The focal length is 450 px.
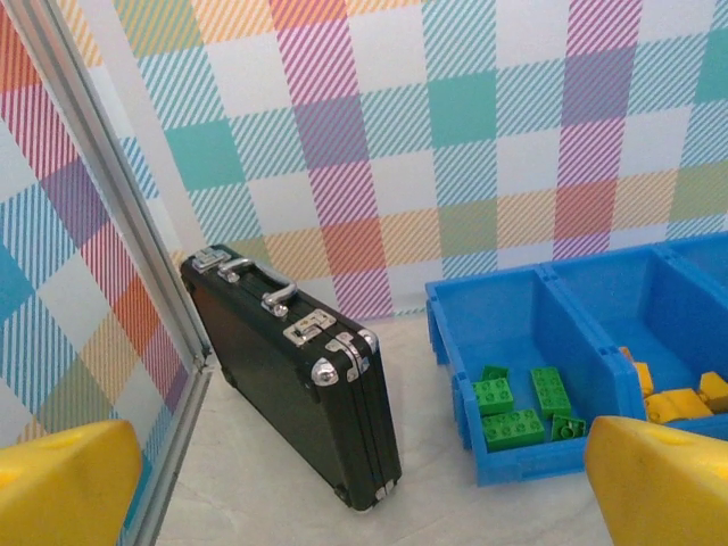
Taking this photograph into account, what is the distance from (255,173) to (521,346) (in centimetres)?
43.9

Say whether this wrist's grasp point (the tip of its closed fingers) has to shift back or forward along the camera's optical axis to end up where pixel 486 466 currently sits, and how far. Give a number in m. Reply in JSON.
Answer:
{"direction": "forward", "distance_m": 0.324}

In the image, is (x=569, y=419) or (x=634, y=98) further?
(x=634, y=98)

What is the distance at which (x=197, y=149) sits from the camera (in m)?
0.601

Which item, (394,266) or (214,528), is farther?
(394,266)

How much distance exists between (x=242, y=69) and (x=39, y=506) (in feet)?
1.878

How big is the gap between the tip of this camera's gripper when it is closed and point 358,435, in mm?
314

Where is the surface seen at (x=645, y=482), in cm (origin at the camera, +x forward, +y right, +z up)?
(7.5, 4.9, -3.6)

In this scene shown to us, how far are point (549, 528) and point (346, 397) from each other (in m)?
0.243

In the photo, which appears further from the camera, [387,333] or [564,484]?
[387,333]

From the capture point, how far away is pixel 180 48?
536 mm

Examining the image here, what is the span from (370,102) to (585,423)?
45.6cm

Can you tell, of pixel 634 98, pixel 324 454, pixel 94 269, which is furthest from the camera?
pixel 634 98

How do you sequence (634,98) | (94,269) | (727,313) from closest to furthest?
(727,313) → (94,269) → (634,98)

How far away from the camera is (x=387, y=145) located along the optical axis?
607 millimetres

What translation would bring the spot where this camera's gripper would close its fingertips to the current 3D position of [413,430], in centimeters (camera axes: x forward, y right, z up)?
(44.1, 6.6, -15.2)

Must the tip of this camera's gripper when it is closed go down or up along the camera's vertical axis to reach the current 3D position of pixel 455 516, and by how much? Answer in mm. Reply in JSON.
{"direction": "down", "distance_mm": 205}

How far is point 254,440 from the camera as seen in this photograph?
1.835ft

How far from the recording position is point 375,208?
654 millimetres

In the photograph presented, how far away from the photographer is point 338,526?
45.1 centimetres

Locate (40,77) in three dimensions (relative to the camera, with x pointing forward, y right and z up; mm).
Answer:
(500, -359, 223)

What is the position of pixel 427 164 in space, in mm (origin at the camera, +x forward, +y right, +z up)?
(623, 97, 154)

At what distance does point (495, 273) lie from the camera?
1.897 ft

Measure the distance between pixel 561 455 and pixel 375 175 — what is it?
0.410m

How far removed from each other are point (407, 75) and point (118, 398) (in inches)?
21.45

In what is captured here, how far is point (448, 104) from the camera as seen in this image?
1.906 feet

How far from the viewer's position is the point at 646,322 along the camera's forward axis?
23.72 inches
